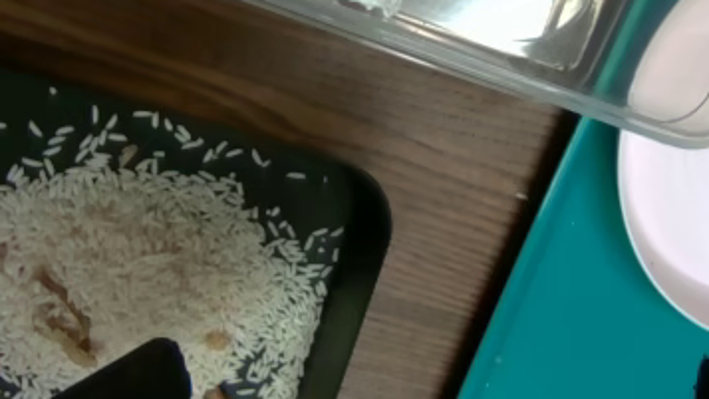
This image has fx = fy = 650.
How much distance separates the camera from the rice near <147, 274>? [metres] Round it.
0.27 m

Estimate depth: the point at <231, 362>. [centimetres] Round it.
28 cm

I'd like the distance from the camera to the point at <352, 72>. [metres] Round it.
0.26 m

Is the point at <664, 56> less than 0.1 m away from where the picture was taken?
no

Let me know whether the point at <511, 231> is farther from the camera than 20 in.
no

